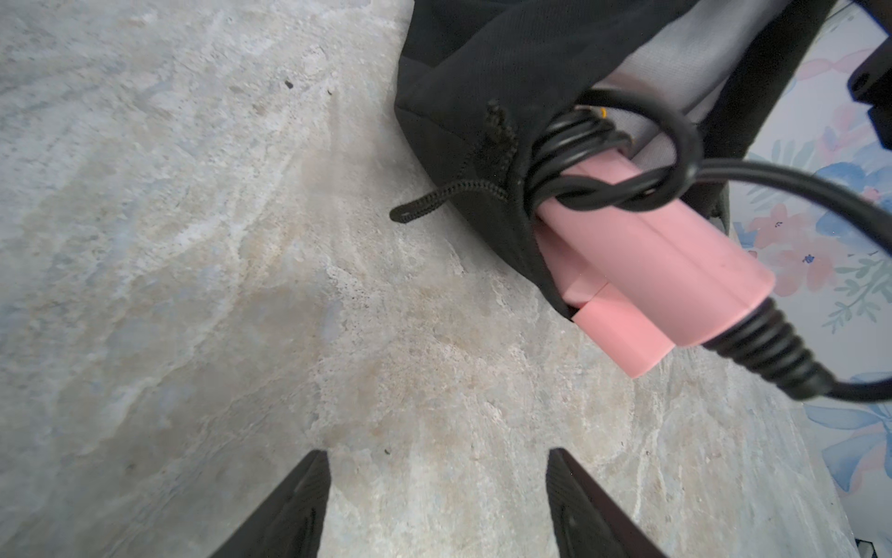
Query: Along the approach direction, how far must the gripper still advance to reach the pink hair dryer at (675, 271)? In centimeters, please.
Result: about 3.2 centimeters
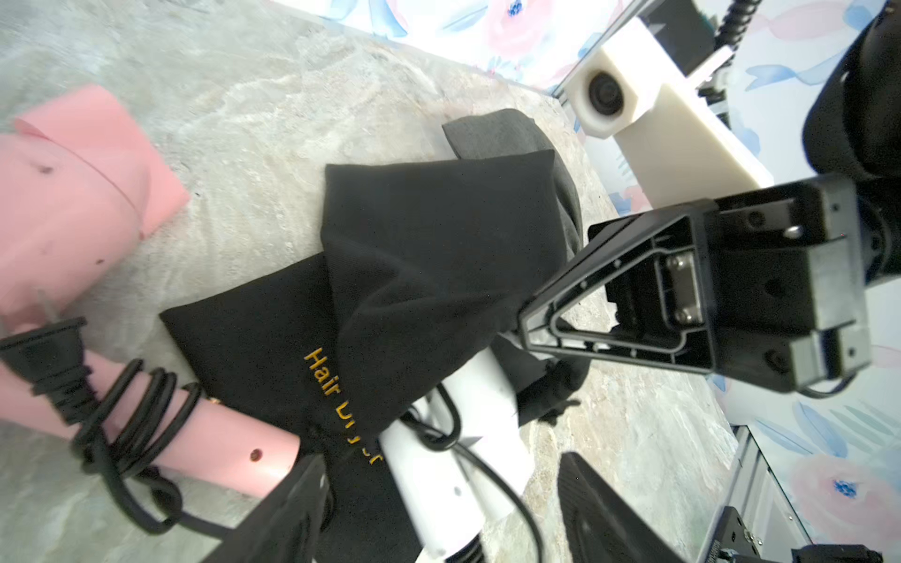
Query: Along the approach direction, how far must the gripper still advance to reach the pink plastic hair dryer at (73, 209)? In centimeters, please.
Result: about 8.4 centimeters
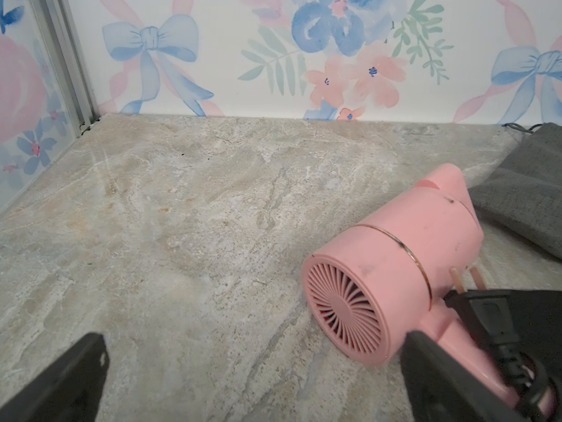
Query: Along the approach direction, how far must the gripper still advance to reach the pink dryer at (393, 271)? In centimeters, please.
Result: about 6.5 centimeters
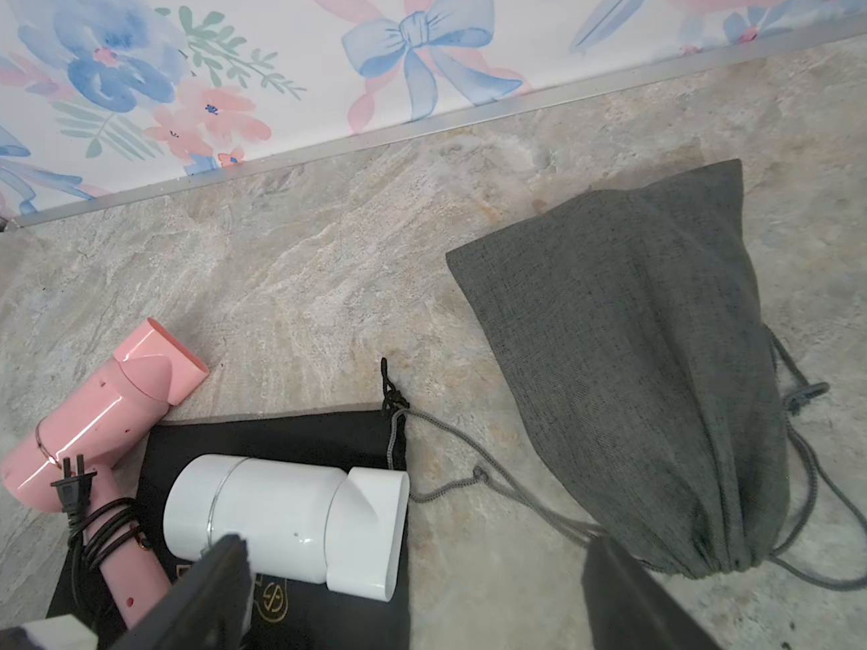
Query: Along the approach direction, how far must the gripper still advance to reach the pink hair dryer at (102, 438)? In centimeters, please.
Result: about 21.6 centimeters
